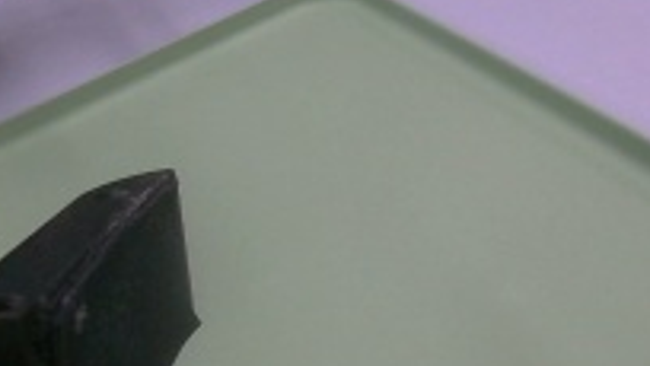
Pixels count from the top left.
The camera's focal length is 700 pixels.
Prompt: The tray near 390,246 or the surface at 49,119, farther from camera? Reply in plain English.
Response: The surface at 49,119, it's more distant.

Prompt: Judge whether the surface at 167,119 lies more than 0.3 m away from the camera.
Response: yep

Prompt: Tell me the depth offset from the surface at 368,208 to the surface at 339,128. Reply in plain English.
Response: Roughly 0.048 m farther from the camera.

